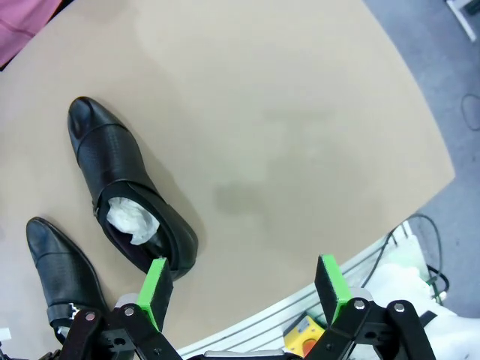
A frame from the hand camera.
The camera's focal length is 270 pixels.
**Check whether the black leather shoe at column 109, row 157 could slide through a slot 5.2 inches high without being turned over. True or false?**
true

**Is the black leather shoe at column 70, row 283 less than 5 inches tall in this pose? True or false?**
true

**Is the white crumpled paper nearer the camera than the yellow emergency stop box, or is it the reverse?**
the white crumpled paper

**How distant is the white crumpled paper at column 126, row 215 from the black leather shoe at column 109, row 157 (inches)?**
~2.8 inches

